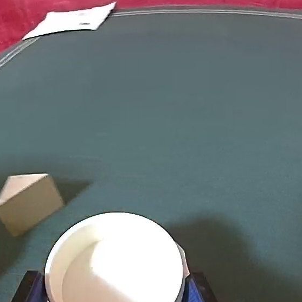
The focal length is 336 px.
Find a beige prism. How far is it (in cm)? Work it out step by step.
Location: (29, 201)
Edge pixels: (9, 175), (41, 221)
Apparent size = √((41 − 9)² + (221 − 175)²) = 56 px
Actual size ≈ 3.5 cm
Distance from the camera = focal length × actual size / apparent size = 336 × 3.5 / 56 = 21.0 cm
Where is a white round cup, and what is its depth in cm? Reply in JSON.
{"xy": [115, 275], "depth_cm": 11.3}
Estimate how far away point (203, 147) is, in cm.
22.7
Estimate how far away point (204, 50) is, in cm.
33.7
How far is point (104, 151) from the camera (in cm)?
24.9
